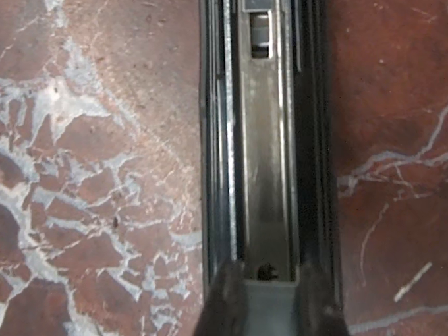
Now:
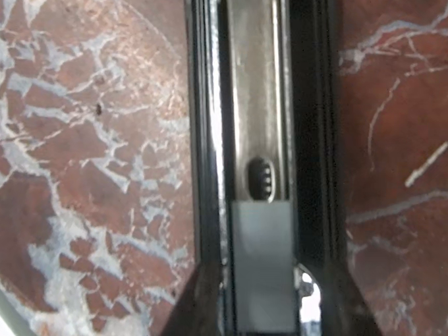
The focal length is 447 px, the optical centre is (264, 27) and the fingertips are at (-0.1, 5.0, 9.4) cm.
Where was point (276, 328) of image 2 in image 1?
out of view
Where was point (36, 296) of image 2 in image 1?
out of view
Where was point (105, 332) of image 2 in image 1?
out of view
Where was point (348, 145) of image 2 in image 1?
[342, 262]
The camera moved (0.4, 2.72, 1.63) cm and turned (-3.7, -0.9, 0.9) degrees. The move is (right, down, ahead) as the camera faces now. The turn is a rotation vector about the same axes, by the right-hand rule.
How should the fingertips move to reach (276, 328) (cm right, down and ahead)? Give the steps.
Same point in image 1: out of view, so can't triangulate
Depth by eye ≈ 9.5 cm
Right of the camera ≈ 0.3 cm
Down from the camera ≈ 6.0 cm
From the fingertips = (right, down, depth) - fingertips = (0.3, 6.0, 9.5) - (-0.1, 5.0, 9.4) = (0.4, 1.0, 0.1) cm
Is that point where the fingertips would close? yes
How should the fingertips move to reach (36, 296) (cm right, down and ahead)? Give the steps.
Same point in image 1: out of view, so can't triangulate
Depth by eye ≈ 13.4 cm
Right of the camera ≈ -6.8 cm
Down from the camera ≈ 7.6 cm
From the fingertips = (right, down, depth) - fingertips = (-6.8, 7.6, 13.4) - (-0.1, 5.0, 9.4) = (-6.7, 2.6, 4.0) cm
Is that point where the fingertips would close? no
